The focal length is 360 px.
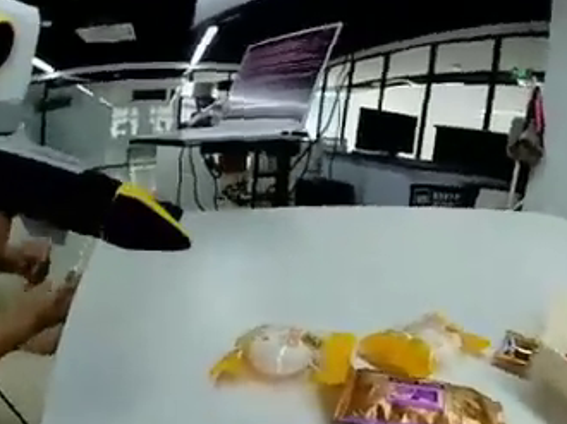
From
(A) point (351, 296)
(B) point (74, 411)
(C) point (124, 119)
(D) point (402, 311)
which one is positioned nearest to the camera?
(B) point (74, 411)

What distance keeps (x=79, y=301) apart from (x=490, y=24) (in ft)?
14.115

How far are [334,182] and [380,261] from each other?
235.4 cm

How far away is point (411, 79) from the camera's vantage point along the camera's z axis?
4388mm

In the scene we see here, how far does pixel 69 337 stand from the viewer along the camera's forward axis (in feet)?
0.707

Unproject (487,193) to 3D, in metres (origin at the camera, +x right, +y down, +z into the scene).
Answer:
(1.426, -0.181, 2.302)

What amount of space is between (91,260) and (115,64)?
5855mm

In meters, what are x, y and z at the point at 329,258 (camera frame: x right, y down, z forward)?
(0.049, 0.050, 0.385)

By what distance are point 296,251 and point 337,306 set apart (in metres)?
0.136

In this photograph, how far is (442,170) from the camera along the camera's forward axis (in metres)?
2.291

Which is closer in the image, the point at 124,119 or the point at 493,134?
the point at 493,134

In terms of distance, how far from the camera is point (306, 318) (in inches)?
9.91

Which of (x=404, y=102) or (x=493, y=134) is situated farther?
(x=404, y=102)

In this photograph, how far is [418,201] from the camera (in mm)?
2197

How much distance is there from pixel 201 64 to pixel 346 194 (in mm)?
4231

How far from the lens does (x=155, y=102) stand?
17.679 feet

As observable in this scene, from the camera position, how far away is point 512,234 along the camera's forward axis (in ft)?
1.878

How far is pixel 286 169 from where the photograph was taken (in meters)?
0.895

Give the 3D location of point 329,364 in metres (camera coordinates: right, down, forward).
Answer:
(0.022, 0.080, 0.177)

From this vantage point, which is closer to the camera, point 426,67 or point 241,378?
point 241,378

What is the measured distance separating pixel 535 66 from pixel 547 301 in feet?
11.965

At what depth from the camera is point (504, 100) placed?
10.365 ft

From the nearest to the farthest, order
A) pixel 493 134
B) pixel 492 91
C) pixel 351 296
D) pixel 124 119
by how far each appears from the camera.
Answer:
pixel 351 296
pixel 493 134
pixel 492 91
pixel 124 119
